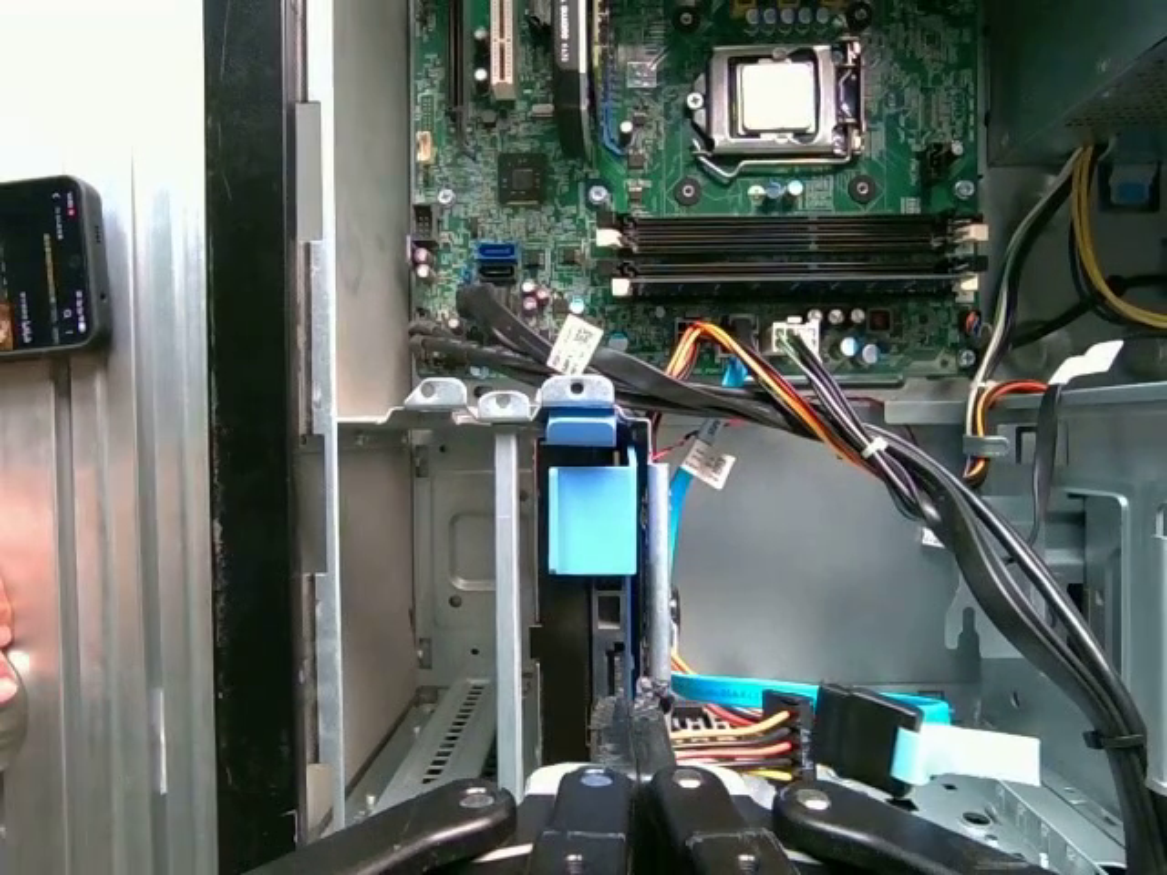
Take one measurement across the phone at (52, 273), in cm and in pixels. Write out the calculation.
Real size ≈ 7.8 cm
Edge pixels: (47, 178), (57, 351)
Apparent size = √((57 − 47)² + (351 − 178)²) = 173 px
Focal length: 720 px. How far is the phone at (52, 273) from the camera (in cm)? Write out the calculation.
Distance = focal length × real size / apparent size = 720 × 7.8 / 173 = 32.5 cm
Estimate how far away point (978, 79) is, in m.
0.311
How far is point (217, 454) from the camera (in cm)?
15.8
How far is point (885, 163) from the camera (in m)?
0.308
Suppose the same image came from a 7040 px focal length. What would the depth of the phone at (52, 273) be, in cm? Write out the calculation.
Distance = focal length × real size / apparent size = 7040 × 7.8 / 173 = 317.4 cm
